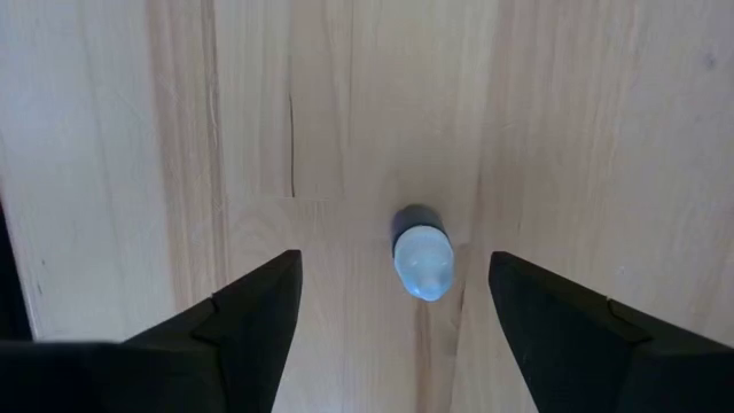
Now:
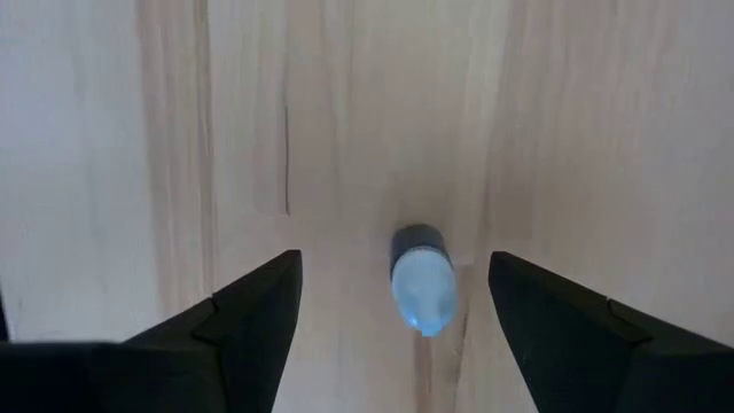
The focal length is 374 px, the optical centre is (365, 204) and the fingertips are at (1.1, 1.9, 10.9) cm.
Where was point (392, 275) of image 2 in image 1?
[394, 251]
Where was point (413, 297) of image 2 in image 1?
[414, 270]
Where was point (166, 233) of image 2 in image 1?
[178, 221]
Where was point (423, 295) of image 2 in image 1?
[424, 268]
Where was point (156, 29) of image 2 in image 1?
[164, 25]
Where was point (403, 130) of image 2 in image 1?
[401, 120]
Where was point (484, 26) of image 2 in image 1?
[476, 27]
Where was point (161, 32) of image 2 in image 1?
[169, 28]
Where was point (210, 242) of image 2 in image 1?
[221, 228]
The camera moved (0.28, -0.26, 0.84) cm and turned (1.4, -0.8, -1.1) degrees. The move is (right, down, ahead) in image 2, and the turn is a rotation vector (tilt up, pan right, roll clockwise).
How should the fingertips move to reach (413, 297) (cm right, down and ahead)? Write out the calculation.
Match in image 1: (414, 270)
Lens distortion: small, but there's too little parallax to triangulate reliably
Depth ≈ 9.9 cm
Right of the camera = (x − centre x) × depth ÷ focal length = (413 − 365) × 9.9 ÷ 374 = 1.3 cm
Down from the camera = (y − centre y) × depth ÷ focal length = (297 − 204) × 9.9 ÷ 374 = 2.5 cm
Offset = (right, down, depth) − fingertips = (1.3, 2.5, 9.9) − (1.1, 1.9, 10.9) = (0.2, 0.6, -1.0) cm
Is that point where the fingertips would close? yes
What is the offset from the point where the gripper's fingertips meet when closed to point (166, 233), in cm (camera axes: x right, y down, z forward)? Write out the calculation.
Match in image 1: (178, 221)
Lens distortion: small
Without the rotation = (178, 221) rotated by (-1.4, 0.8, 1.1) degrees = (184, 226)
Parallax in x = 184 − 166 = 18 px
Pixels from centre = 184 − 365 = -181 px
Depth = (focal length × move right − pixels from centre × move ahead) ÷ parallax = (374 × 0.28 − (-181) × 0.84) ÷ 18 = (104.72 − (-152.04)) ÷ 18 = 256.76 ÷ 18 = 14.3 cm
Right of the camera = (x − centre x) × depth ÷ focal length = (166 − 365) × 14.3 ÷ 374 = -7.6 cm
Down from the camera = (y − centre y) × depth ÷ focal length = (233 − 204) × 14.3 ÷ 374 = 1.1 cm
Offset = (right, down, depth) − fingertips = (-7.6, 1.1, 14.3) − (1.1, 1.9, 10.9) = (-8.7, -0.8, 3.4) cm
Is that point where the fingertips would close? no
